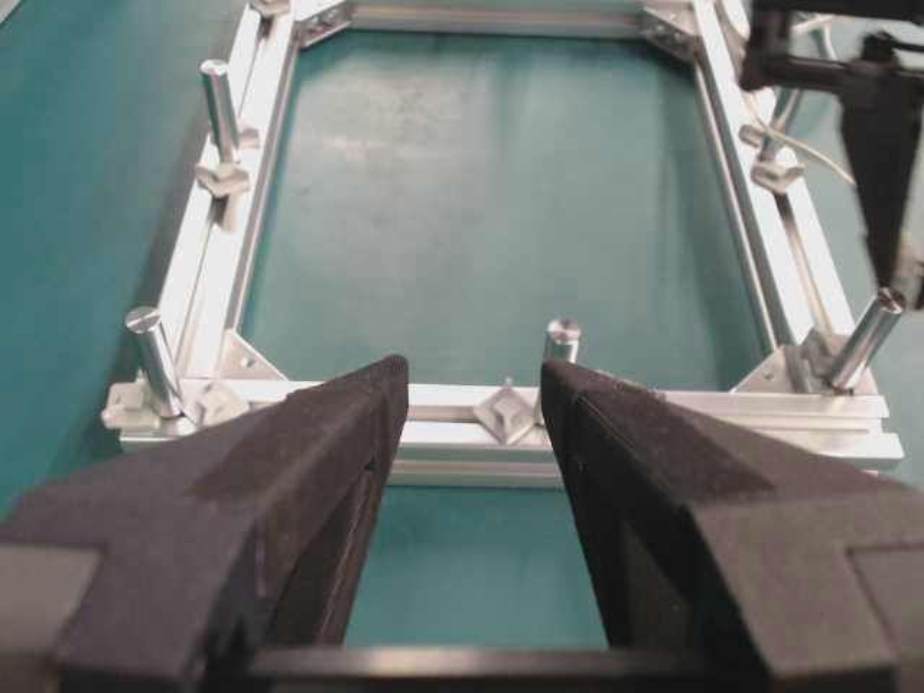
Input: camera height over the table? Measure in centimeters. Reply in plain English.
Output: It's 32.4 cm up.
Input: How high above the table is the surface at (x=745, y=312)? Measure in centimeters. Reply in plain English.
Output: It's 0.0 cm up.
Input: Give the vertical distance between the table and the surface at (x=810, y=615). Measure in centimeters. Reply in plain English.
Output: Its height is 27.1 cm.
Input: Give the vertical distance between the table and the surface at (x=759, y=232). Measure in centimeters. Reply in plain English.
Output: It's 2.3 cm up.
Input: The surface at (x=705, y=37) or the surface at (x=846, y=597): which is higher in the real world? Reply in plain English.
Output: The surface at (x=846, y=597) is higher.
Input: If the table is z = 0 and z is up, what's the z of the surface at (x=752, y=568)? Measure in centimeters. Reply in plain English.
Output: Its height is 26.9 cm.
